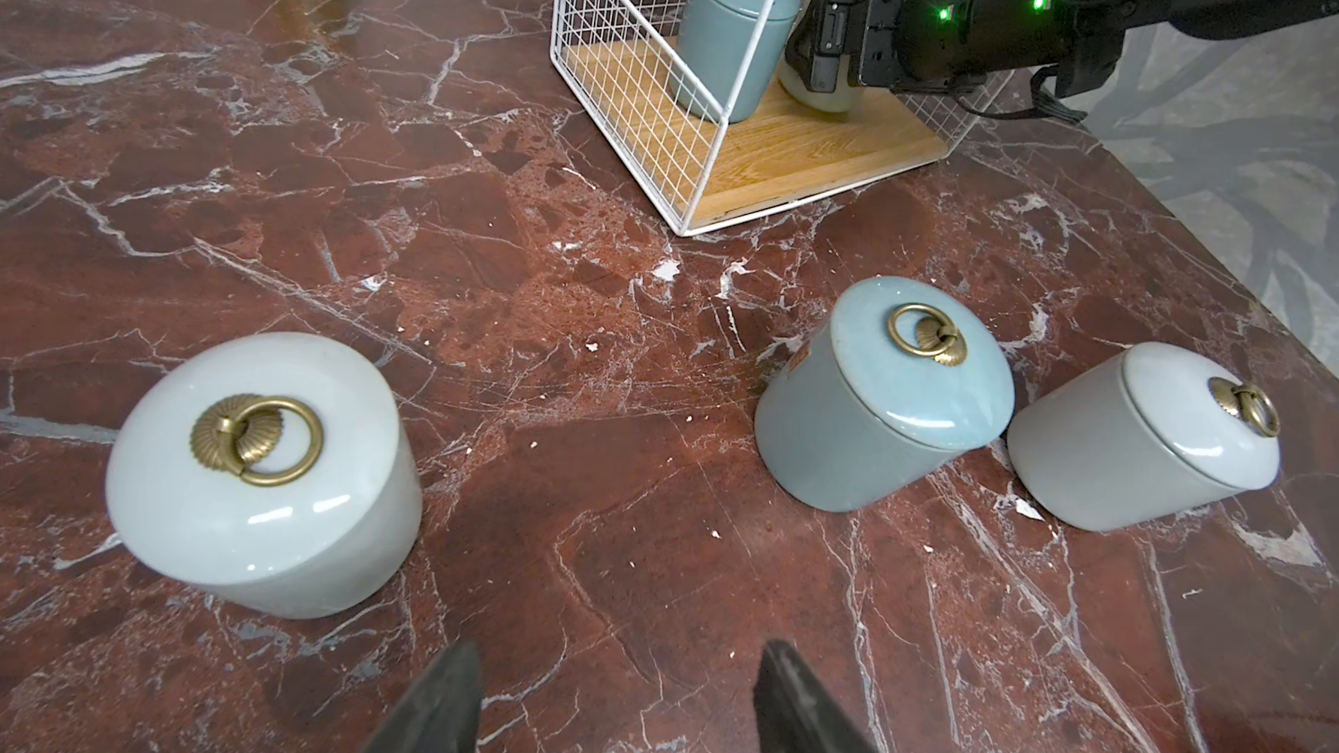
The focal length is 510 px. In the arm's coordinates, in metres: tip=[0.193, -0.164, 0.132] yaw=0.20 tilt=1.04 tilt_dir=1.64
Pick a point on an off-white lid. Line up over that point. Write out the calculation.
Off-white lid: pixel (218, 531)
Spot straight below the gripper: (547, 692)
Offset right in the image ≈ -0.097 m
Offset up in the image ≈ 0.031 m
Image right, in the arm's axes = (cos(yaw), sin(yaw)) = (cos(0.20), sin(0.20)) = (0.980, 0.199)
Image up, in the arm's axes = (-sin(yaw), cos(yaw)) = (-0.199, 0.980)
Move = offset right × image right + offset up × image up = -0.097 × (0.980, 0.199) + 0.031 × (-0.199, 0.980) = (-0.101, 0.011) m
Goal = tip + move = (0.193, -0.164) + (-0.101, 0.011) = (0.092, -0.153) m
Distance to move = √((-0.101)² + 0.011²) = 0.102 m
Lined up to begin with (within 0.02 m)? 0.102 ≥ 0.02, so no
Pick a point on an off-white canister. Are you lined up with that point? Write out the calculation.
Off-white canister: pixel (1154, 437)
Spot straight below the gripper: (547, 692)
Offset right in the image ≈ 0.268 m
Offset up in the image ≈ 0.096 m
Image right, in the arm's axes = (cos(yaw), sin(yaw)) = (cos(0.20), sin(0.20)) = (0.980, 0.199)
Image up, in the arm's axes = (-sin(yaw), cos(yaw)) = (-0.199, 0.980)
Move = offset right × image right + offset up × image up = 0.268 × (0.980, 0.199) + 0.096 × (-0.199, 0.980) = (0.244, 0.147) m
Goal = tip + move = (0.193, -0.164) + (0.244, 0.147) = (0.437, -0.017) m
Distance to move = √(0.244² + 0.147²) = 0.285 m
Lined up (within 0.02 m)? 0.285 ≥ 0.02, so no
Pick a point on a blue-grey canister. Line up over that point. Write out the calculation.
Blue-grey canister: pixel (894, 393)
Spot straight below the gripper: (547, 692)
Offset right in the image ≈ 0.119 m
Offset up in the image ≈ 0.092 m
Image right, in the arm's axes = (cos(yaw), sin(yaw)) = (cos(0.20), sin(0.20)) = (0.980, 0.199)
Image up, in the arm's axes = (-sin(yaw), cos(yaw)) = (-0.199, 0.980)
Move = offset right × image right + offset up × image up = 0.119 × (0.980, 0.199) + 0.092 × (-0.199, 0.980) = (0.098, 0.114) m
Goal = tip + move = (0.193, -0.164) + (0.098, 0.114) = (0.291, -0.050) m
Distance to move = √(0.098² + 0.114²) = 0.150 m
Lined up to begin with (within 0.02 m)? 0.150 ≥ 0.02, so no
